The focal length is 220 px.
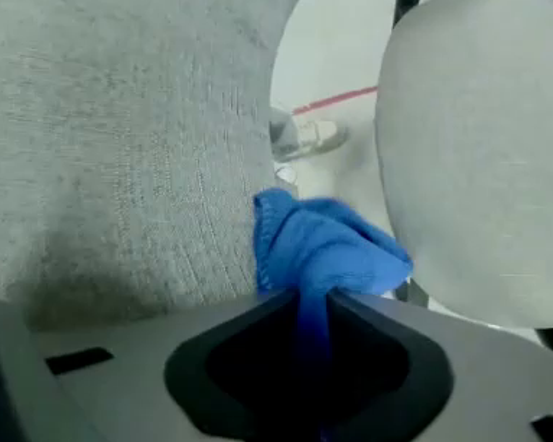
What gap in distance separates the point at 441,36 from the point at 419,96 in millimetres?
75

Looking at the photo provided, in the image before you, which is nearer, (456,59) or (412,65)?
(456,59)

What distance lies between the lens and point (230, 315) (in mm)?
88

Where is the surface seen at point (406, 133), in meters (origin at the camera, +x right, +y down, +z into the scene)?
(0.128, -0.085, 0.180)

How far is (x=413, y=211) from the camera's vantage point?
0.633 ft

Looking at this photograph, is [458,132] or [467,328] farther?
[458,132]

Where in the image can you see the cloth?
(324, 246)

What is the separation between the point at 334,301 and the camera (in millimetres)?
101

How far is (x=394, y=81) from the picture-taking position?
180 millimetres

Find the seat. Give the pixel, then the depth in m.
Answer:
[508, 153], 0.115 m

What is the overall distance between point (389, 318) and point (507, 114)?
20.0 cm

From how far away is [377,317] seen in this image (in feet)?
0.258

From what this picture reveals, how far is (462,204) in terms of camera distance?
151mm

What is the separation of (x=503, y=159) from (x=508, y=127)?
29mm

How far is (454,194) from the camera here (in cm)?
15.5

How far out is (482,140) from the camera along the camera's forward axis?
128 mm

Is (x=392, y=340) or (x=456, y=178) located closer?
(x=392, y=340)

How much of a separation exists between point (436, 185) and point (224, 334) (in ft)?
0.659

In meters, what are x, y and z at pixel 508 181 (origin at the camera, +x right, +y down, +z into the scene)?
(0.193, -0.026, 0.119)
